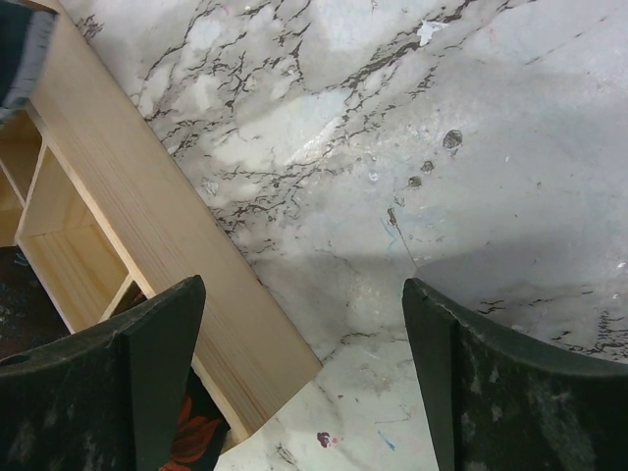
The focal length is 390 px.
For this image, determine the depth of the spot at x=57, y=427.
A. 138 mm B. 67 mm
B
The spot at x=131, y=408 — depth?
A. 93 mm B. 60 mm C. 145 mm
A
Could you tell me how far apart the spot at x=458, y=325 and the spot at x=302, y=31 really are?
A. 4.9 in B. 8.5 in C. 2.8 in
A
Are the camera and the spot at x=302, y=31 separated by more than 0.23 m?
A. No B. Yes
A
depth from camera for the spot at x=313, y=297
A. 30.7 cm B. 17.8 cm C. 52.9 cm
B
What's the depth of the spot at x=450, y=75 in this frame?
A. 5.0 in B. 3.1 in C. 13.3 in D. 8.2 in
A
